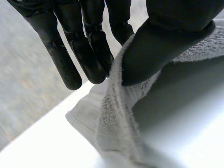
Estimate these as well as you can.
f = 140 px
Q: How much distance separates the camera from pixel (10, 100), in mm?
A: Approximately 527 mm.
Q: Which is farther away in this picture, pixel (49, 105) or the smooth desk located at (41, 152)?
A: Pixel (49, 105) is the farther one.
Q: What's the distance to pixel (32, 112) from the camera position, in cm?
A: The depth is 56.4 cm.
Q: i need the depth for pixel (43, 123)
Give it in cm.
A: It's about 50.5 cm away.
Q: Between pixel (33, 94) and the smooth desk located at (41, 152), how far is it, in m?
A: Approximately 0.302 m.
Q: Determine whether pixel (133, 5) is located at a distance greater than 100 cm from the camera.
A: No
